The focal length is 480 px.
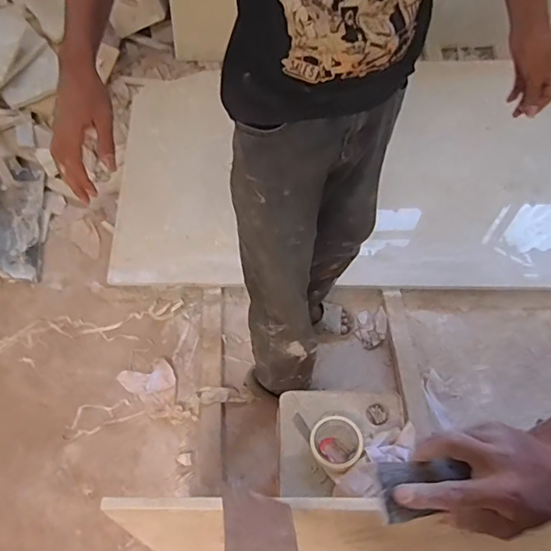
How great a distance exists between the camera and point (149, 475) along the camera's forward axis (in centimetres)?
128.0

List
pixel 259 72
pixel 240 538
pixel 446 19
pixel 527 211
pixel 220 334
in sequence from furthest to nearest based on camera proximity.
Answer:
pixel 446 19
pixel 527 211
pixel 220 334
pixel 259 72
pixel 240 538

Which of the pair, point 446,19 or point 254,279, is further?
point 446,19

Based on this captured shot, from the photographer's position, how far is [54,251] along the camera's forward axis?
1.627m

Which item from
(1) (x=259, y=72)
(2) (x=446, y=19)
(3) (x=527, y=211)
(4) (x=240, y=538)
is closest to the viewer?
(4) (x=240, y=538)

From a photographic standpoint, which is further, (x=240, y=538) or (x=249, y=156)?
(x=249, y=156)

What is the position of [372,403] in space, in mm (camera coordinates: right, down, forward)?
(185, 249, 919)

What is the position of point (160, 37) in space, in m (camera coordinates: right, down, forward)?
(-0.486, -0.974, 2.163)

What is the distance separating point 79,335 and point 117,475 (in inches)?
18.14

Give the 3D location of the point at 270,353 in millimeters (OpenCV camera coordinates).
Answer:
(-15, 196, 1177)

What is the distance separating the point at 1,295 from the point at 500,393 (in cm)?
157.0

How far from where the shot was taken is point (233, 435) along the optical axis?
1333 millimetres

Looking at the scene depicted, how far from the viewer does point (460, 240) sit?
1670mm

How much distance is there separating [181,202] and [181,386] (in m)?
0.663

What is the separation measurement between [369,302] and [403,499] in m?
1.268

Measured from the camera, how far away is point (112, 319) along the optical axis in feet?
5.027

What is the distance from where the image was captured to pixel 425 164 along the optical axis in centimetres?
172.5

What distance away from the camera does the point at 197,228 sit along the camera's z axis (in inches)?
65.18

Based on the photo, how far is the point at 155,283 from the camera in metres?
1.593

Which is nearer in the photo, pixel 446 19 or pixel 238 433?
pixel 238 433

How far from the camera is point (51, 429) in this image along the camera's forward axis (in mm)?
1334

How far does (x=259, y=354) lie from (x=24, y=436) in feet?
2.397

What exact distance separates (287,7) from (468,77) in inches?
59.06
